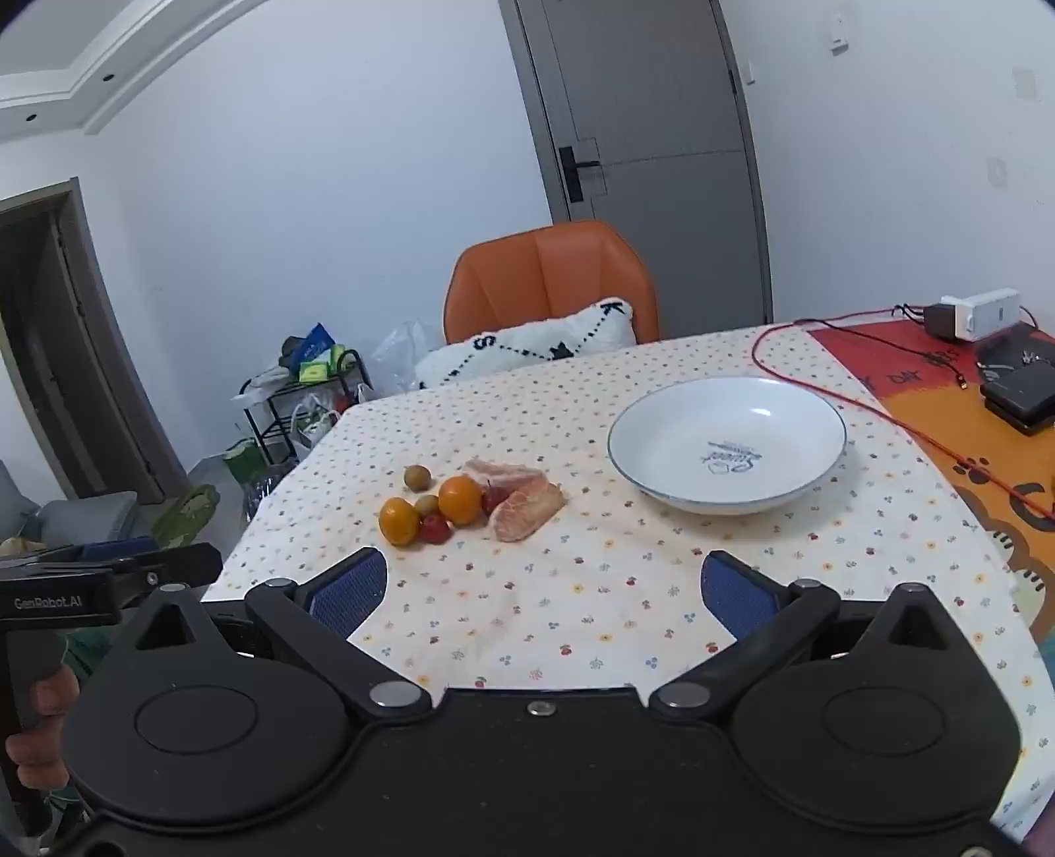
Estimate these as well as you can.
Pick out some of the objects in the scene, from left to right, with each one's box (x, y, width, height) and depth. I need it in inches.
black electronic device: [53, 548, 970, 309]; 1.7 in
black metal rack: [239, 349, 133, 116]; 83.5 in
small brown fruit: [404, 465, 28, 27]; 19.4 in
small brown fruit: [414, 494, 25, 25]; 17.0 in
white black pillow: [416, 298, 220, 90]; 40.6 in
red fruit: [418, 514, 34, 31]; 16.2 in
orange leather chair: [444, 221, 215, 122]; 43.7 in
peeled pomelo segment: [462, 458, 86, 34]; 17.6 in
red fruit: [482, 485, 30, 32]; 16.9 in
peeled pomelo segment: [491, 480, 75, 62]; 16.0 in
gray door: [516, 0, 250, 338]; 66.3 in
white enamel plate: [608, 377, 239, 139]; 16.9 in
black electronic device: [922, 303, 38, 40]; 20.3 in

